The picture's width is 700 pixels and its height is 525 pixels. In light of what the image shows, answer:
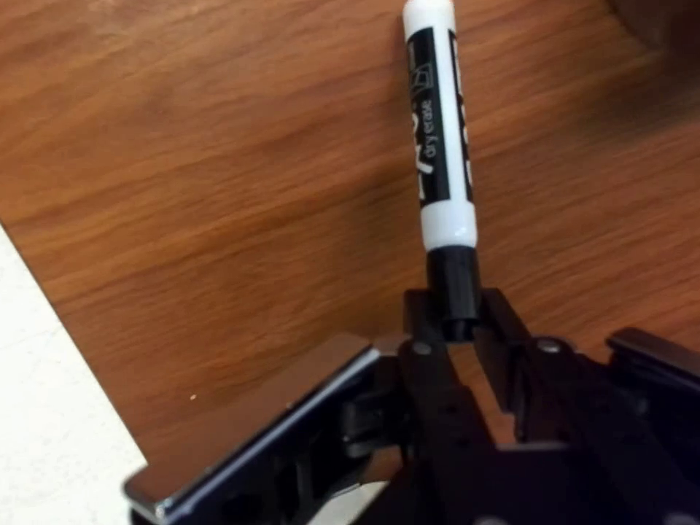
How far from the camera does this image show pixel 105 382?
237 millimetres

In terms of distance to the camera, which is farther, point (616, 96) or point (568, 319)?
point (568, 319)

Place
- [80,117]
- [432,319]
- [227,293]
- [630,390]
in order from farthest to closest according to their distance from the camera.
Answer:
[227,293] > [80,117] > [432,319] > [630,390]

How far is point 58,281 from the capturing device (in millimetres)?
221

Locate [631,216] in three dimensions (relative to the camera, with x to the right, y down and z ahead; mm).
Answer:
(121, -20, 226)

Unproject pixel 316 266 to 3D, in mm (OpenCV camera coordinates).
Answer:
(-14, 2, 225)

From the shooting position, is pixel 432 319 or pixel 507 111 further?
pixel 507 111

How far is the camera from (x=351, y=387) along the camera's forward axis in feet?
0.37

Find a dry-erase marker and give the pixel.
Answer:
(440, 146)

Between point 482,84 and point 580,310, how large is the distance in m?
0.11

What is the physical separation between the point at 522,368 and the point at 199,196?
14.4cm

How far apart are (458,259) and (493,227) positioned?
7.3 cm

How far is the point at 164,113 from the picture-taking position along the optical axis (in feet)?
0.67

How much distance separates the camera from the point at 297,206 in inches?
8.53

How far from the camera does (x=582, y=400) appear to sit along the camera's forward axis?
99 mm

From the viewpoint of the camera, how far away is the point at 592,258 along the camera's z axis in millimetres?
230

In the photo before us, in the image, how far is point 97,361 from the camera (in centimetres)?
23.3

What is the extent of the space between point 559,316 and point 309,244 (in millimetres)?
117
